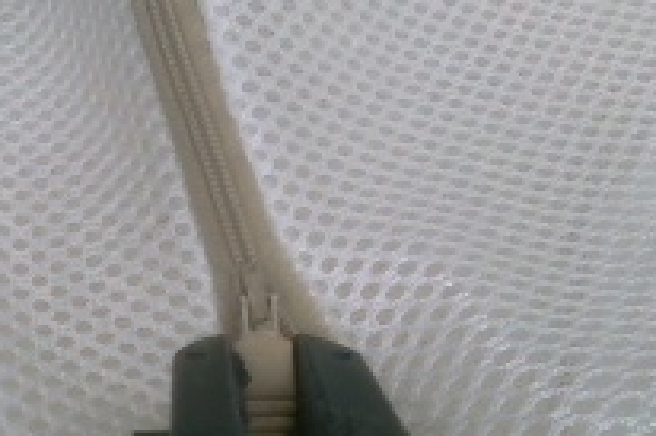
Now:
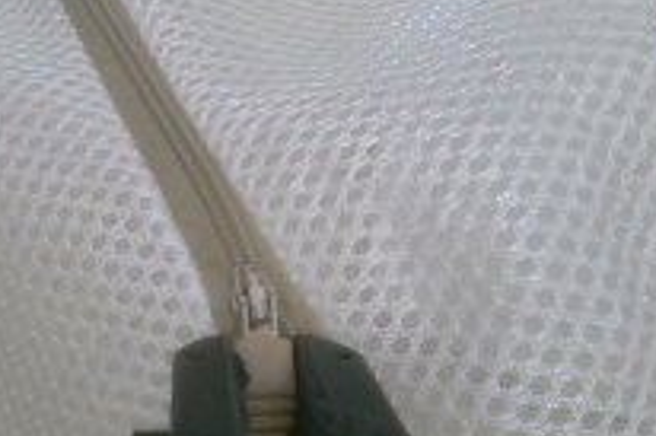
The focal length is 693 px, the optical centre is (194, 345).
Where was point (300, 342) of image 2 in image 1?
on the gripper
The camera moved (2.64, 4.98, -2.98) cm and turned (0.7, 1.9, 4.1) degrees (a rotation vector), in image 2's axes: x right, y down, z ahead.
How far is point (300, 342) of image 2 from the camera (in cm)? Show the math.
Match in image 1: it moves with the camera, so can't triangulate
Estimated depth: about 9.8 cm
